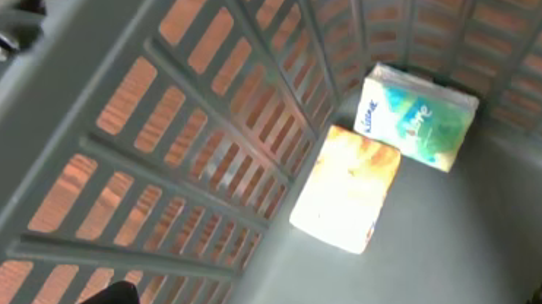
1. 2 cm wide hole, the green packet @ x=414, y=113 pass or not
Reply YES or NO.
NO
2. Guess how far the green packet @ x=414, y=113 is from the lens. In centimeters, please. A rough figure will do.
approximately 31 cm
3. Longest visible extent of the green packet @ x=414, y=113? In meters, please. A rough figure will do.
approximately 0.07 m
